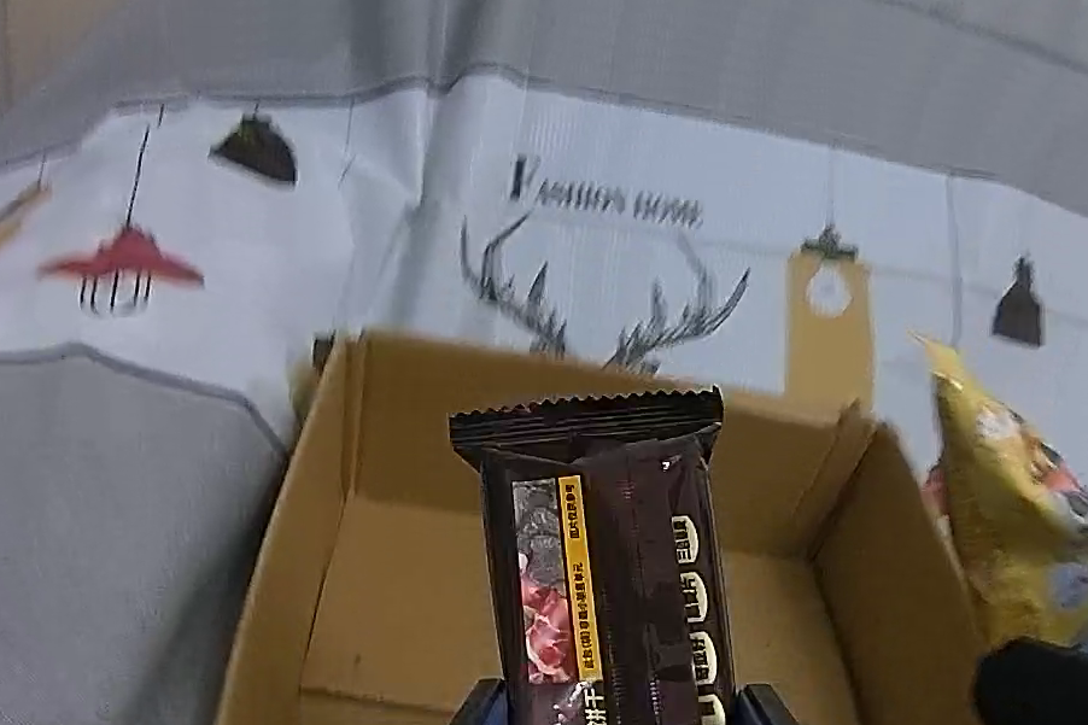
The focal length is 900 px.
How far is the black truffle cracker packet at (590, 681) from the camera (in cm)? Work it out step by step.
True size ≈ 3.5 cm
Endpoints: (508, 691), (729, 665)
Size in the image = √((729 - 508)² + (691 - 665)²) = 223 px
Depth = focal length · true size / size in the image = 900 · 3.5 / 223 = 14.1 cm
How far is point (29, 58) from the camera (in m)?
0.717
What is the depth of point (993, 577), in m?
0.157
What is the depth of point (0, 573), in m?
0.224
